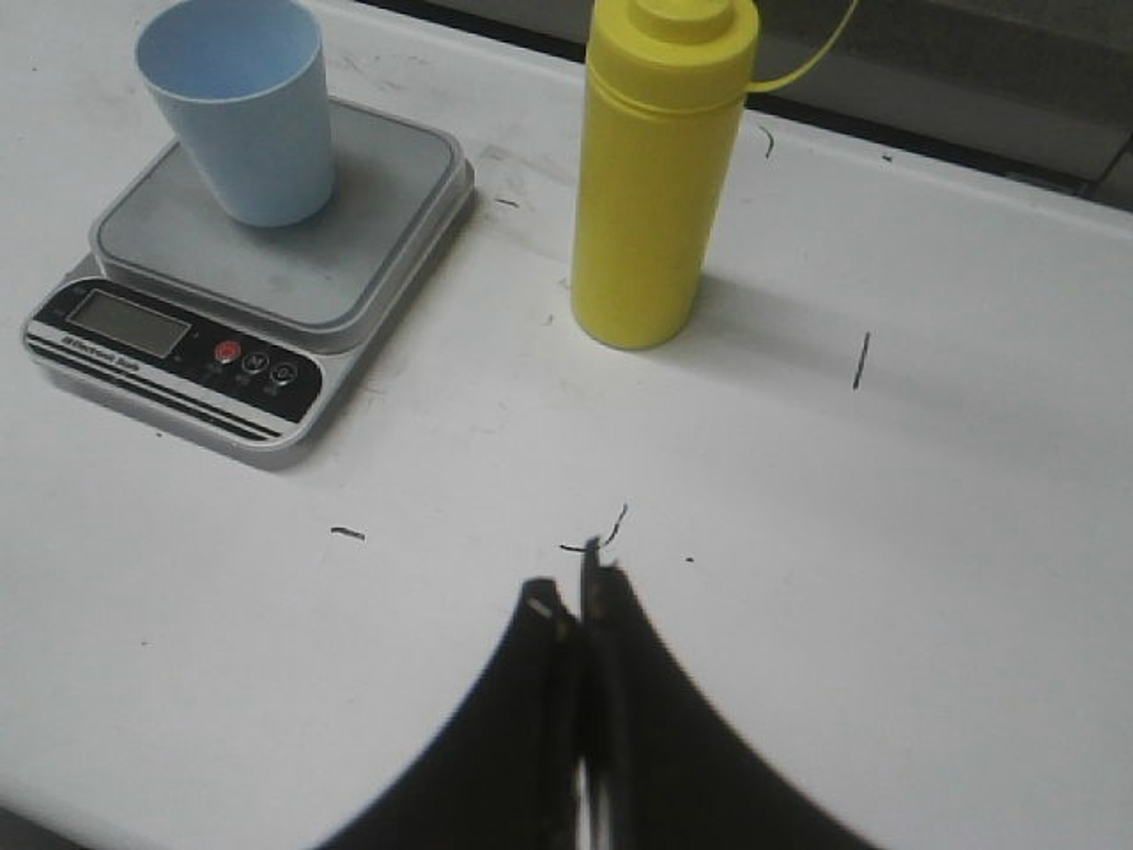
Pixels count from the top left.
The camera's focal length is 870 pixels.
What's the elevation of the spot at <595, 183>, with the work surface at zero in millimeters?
99 mm

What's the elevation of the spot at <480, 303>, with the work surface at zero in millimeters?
0 mm

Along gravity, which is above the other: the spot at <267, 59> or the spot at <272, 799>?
The spot at <267, 59>

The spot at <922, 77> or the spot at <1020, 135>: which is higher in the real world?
The spot at <922, 77>

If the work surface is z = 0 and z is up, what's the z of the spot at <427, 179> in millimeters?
40 mm

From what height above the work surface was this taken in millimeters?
355 mm

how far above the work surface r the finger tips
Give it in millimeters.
240 mm

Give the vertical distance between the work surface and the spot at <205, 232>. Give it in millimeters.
39 mm

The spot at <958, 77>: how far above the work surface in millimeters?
57 mm

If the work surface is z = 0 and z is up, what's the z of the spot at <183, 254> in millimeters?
38 mm

